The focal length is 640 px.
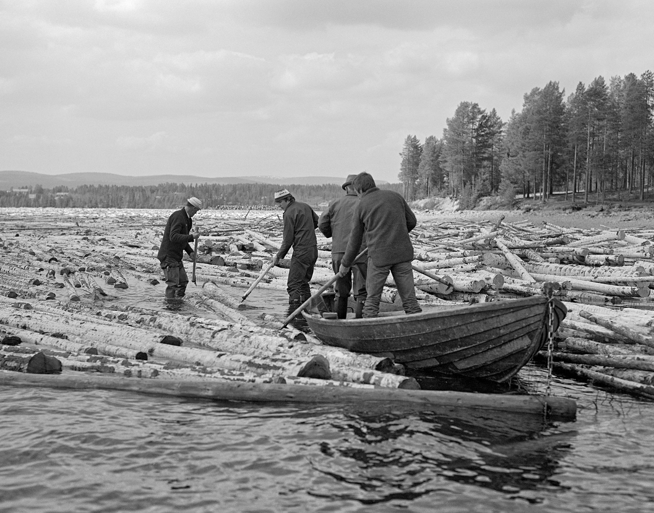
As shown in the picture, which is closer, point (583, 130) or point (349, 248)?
point (349, 248)

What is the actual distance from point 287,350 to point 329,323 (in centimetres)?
74

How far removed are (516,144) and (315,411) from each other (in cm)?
6954

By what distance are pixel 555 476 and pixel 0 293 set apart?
39.4 feet

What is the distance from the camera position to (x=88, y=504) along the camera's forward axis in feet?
14.7

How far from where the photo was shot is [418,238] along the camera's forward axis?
26187 mm

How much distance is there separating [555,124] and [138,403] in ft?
214

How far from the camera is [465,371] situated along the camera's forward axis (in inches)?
295

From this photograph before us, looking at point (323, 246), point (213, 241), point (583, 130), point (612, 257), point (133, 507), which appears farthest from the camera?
point (583, 130)

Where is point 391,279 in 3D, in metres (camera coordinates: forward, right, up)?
(14.68, 1.47, -0.52)

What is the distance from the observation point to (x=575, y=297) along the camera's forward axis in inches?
538

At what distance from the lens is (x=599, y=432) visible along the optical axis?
5.98 m

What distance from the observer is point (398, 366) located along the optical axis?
747cm

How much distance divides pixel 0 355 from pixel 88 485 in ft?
11.3

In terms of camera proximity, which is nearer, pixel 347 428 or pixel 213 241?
pixel 347 428

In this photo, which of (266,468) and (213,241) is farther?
(213,241)

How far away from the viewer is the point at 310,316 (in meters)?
8.76

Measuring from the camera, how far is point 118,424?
19.9 ft

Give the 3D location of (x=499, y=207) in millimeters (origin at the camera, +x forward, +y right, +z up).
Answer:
(70008, 18702, 5266)

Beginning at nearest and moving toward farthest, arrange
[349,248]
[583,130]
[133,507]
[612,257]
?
1. [133,507]
2. [349,248]
3. [612,257]
4. [583,130]

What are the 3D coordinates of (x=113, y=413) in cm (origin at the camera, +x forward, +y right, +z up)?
(634, -213, -156)

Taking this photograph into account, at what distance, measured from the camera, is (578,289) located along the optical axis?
45.9 feet

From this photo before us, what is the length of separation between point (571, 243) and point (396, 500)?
19110 mm
